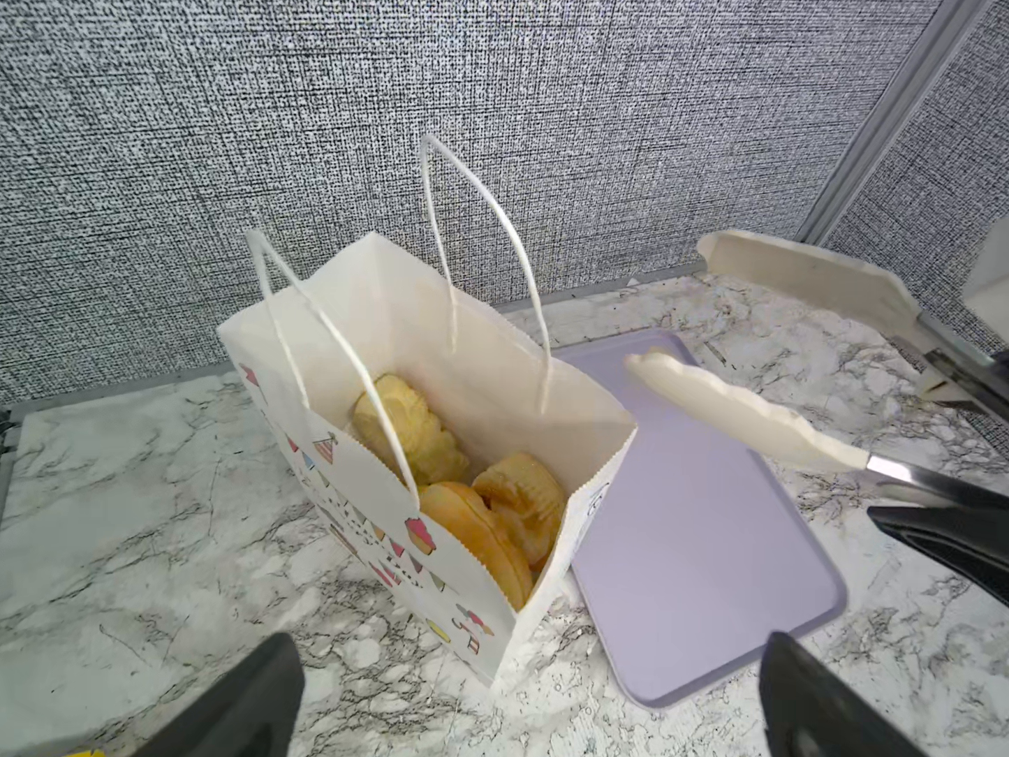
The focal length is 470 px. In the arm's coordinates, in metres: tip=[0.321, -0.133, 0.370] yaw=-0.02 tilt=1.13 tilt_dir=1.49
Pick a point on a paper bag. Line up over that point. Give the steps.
Paper bag: at (377, 315)
Spot straight below the gripper: (468, 750)
Offset right in the image ≈ -0.089 m
Offset up in the image ≈ 0.241 m
Image right, in the arm's axes = (cos(yaw), sin(yaw)) = (cos(-0.02), sin(-0.02)) = (1.000, -0.020)
Image up, in the arm's axes = (-sin(yaw), cos(yaw)) = (0.020, 1.000)
Move = offset right · image right + offset up · image up = -0.089 · (1.000, -0.020) + 0.241 · (0.020, 1.000) = (-0.084, 0.243) m
Goal = tip + move = (0.321, -0.133) + (-0.084, 0.243) = (0.237, 0.110) m
Length of the move = √((-0.084)² + 0.243²) = 0.257 m
Lined up to begin with (within 0.02 m)? 0.257 ≥ 0.02, so no
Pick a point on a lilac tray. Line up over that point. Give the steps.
Lilac tray: at (703, 566)
Spot straight below the gripper: (468, 750)
Offset right in the image ≈ 0.234 m
Offset up in the image ≈ 0.144 m
Image right, in the arm's axes = (cos(yaw), sin(yaw)) = (cos(-0.02), sin(-0.02)) = (1.000, -0.020)
Image up, in the arm's axes = (-sin(yaw), cos(yaw)) = (0.020, 1.000)
Move = offset right · image right + offset up · image up = 0.234 · (1.000, -0.020) + 0.144 · (0.020, 1.000) = (0.237, 0.139) m
Goal = tip + move = (0.321, -0.133) + (0.237, 0.139) = (0.558, 0.006) m
Length of the move = √(0.237² + 0.139²) = 0.275 m
Lined up to begin with (within 0.02 m)? 0.275 ≥ 0.02, so no
